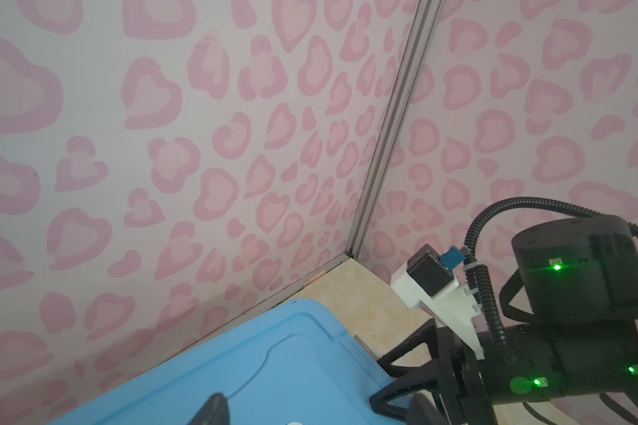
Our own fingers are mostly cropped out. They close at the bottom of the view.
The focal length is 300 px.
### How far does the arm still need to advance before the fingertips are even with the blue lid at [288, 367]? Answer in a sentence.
That'd be 15.7 cm.

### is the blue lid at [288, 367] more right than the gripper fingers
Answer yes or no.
No

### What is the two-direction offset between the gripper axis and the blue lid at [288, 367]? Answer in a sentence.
Move 2.4 cm left and 16.0 cm down.

